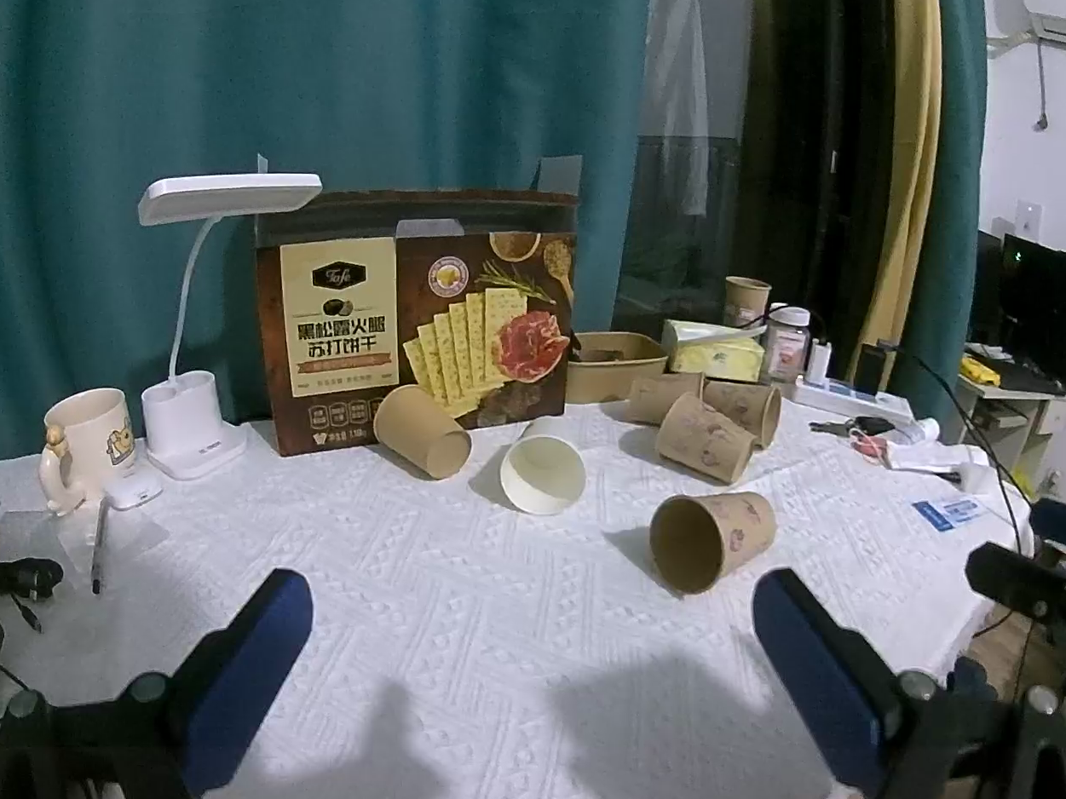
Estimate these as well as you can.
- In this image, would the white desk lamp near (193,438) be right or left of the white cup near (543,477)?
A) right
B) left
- B
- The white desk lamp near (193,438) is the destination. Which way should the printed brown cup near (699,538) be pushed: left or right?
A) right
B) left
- B
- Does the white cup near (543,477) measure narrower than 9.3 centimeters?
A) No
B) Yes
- B
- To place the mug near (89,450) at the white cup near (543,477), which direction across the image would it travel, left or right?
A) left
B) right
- B
